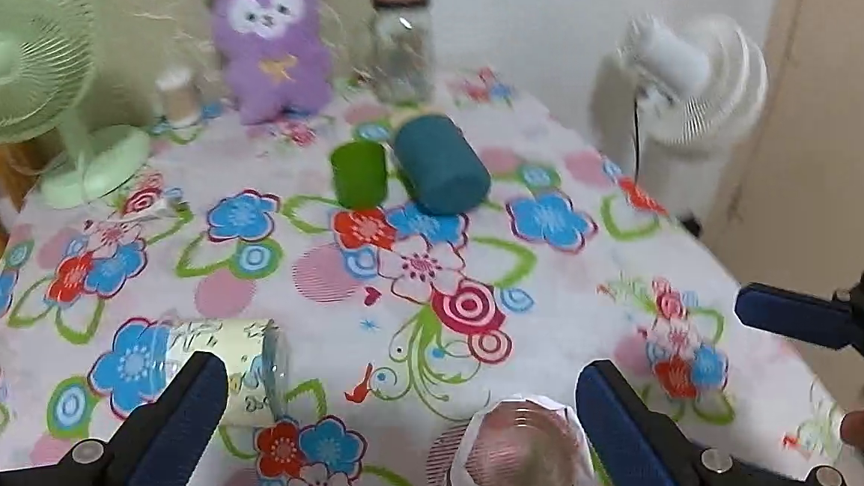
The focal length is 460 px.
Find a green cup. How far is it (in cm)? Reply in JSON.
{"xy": [359, 172], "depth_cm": 39.5}
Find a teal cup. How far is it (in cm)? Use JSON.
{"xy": [443, 165], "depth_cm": 38.4}
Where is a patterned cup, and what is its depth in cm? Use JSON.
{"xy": [245, 367], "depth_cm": 23.3}
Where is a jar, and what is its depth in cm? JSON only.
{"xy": [403, 45], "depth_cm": 52.5}
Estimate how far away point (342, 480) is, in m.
0.238
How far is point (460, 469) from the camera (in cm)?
17.3
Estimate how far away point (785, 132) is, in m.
0.879
